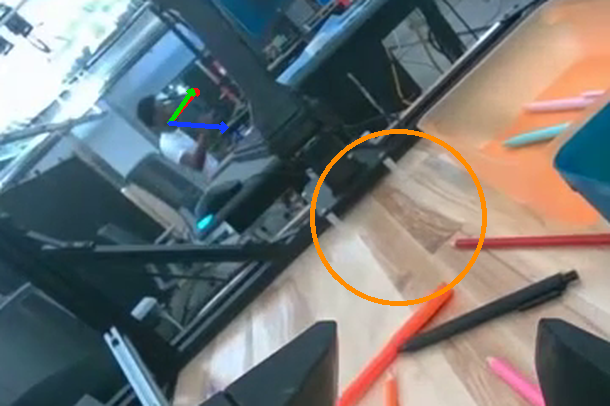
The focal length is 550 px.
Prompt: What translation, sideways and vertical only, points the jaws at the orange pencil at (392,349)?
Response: Left by 0.7 centimeters, down by 16.6 centimeters

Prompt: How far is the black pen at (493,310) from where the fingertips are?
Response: 26.7 centimeters

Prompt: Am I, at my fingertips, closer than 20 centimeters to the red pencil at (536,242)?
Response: No

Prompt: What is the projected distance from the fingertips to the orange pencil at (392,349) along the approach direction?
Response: 27.0 centimeters

